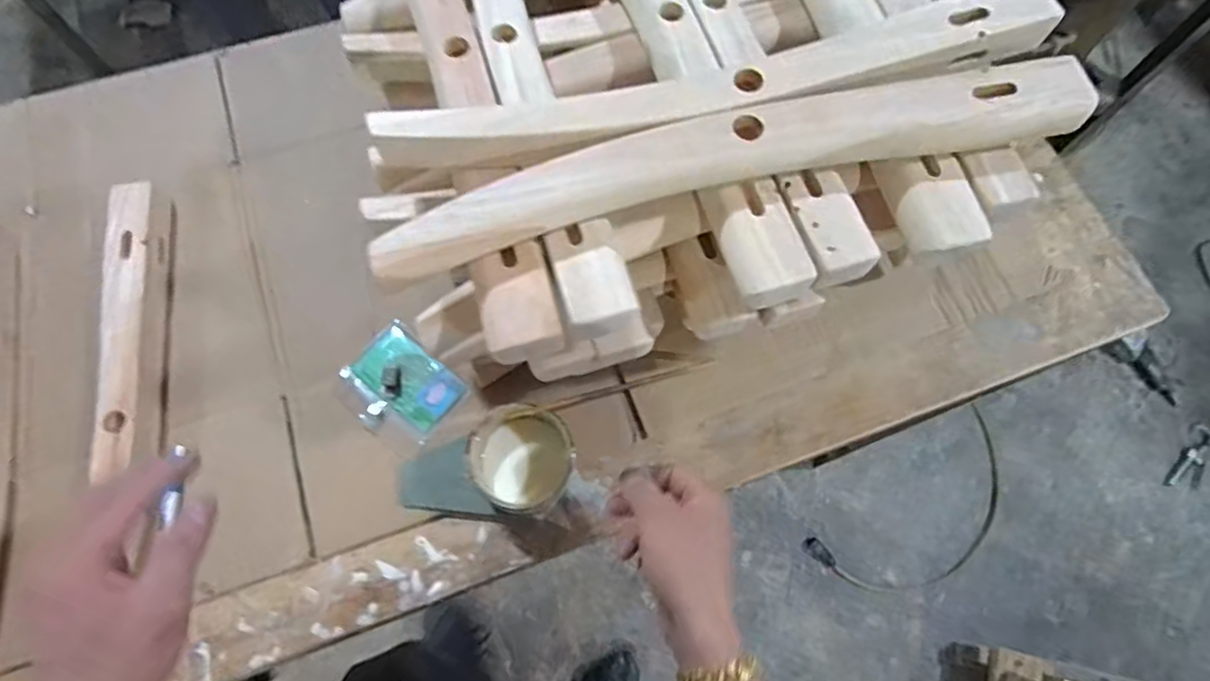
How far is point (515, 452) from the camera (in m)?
0.468
